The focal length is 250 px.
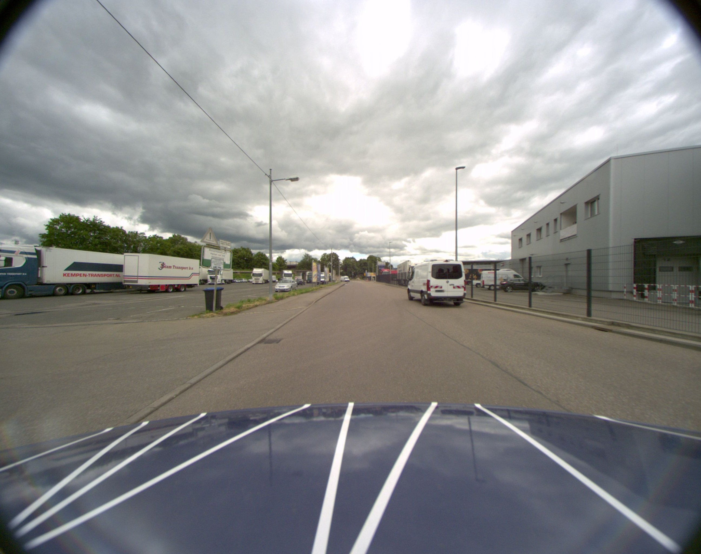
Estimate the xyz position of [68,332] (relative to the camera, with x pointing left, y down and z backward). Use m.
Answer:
(8.64, 1.59, -7.50)

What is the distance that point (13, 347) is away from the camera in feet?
19.0

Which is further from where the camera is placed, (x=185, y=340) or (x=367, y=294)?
(x=367, y=294)

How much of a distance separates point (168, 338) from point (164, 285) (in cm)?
2446

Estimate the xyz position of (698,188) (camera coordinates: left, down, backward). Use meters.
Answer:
(-21.34, -5.62, -15.13)

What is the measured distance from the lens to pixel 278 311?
1223cm

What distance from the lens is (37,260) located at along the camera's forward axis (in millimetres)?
18706

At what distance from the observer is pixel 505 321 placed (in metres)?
8.83

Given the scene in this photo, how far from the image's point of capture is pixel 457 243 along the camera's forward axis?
18.1m

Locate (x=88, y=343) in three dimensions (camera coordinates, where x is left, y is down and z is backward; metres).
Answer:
(6.62, 1.60, -6.20)

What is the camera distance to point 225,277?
57080 mm

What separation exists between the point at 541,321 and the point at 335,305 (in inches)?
383

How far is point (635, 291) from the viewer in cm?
1565

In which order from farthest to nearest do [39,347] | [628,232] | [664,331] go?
[628,232], [664,331], [39,347]

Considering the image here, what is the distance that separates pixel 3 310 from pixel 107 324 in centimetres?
1092

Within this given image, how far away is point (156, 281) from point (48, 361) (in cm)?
2470

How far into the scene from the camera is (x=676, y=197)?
1549 cm

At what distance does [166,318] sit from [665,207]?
2869 cm

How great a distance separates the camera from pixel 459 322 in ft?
28.3

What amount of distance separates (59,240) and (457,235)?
94.2 meters

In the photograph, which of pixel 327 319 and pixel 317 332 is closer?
pixel 317 332

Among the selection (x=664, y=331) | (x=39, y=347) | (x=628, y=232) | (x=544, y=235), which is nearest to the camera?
(x=39, y=347)
